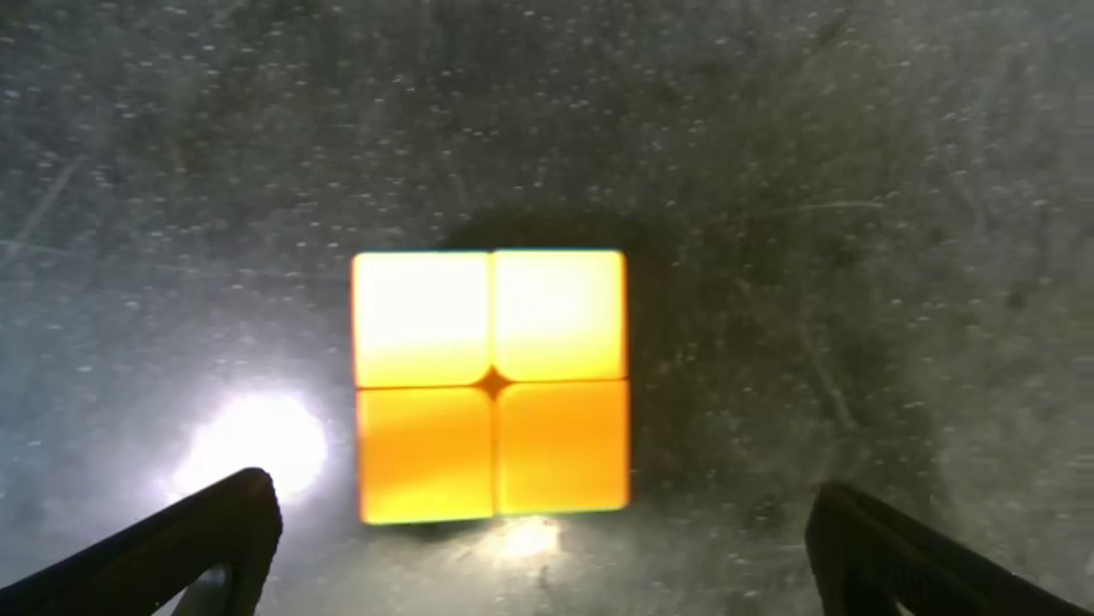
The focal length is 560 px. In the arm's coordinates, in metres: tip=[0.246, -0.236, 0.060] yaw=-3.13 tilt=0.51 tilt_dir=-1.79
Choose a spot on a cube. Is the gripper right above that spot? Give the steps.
Cube: pixel (491, 384)
Where the gripper would land: (541, 475)
Offset right in the picture ≈ -0.010 m
Offset up in the picture ≈ 0.017 m
Picture right, in the arm's axes = (cos(yaw), sin(yaw)) = (cos(-3.13), sin(-3.13)) = (-1.000, -0.012)
Picture up, in the arm's axes = (-sin(yaw), cos(yaw)) = (0.012, -1.000)
Move = offset right × picture right + offset up × picture up = -0.010 × (-1.000, -0.012) + 0.017 × (0.012, -1.000) = (0.010, -0.017) m
New position = tip + move = (0.246, -0.236) + (0.010, -0.017) = (0.256, -0.253) m
Distance to move = √(0.010² + (-0.017)²) = 0.01972 m
Lined up (within 0.02 m)? 0.01972 < 0.02, so yes
